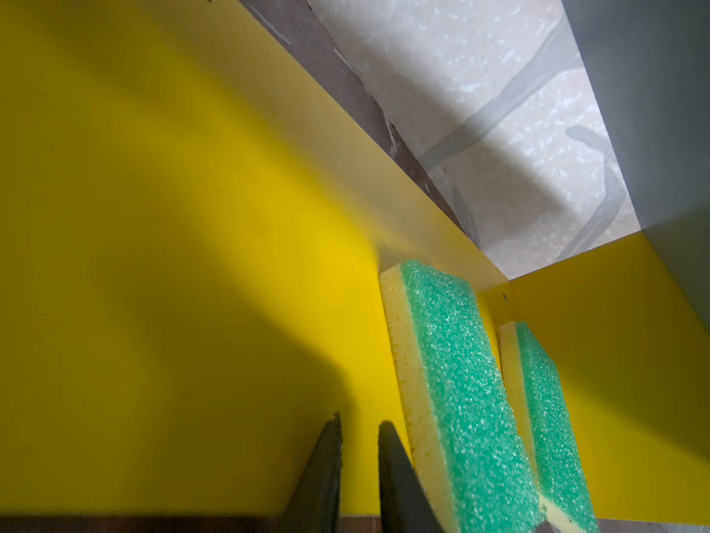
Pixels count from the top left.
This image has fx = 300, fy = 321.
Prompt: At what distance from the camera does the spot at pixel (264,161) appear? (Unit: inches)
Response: 4.7 inches.

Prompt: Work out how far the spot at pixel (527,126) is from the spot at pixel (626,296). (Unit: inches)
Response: 6.8 inches.

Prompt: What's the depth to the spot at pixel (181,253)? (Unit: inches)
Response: 3.4 inches.

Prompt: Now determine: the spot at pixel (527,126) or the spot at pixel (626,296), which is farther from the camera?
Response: The spot at pixel (527,126).

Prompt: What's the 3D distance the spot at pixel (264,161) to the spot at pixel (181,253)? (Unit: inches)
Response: 2.0 inches.

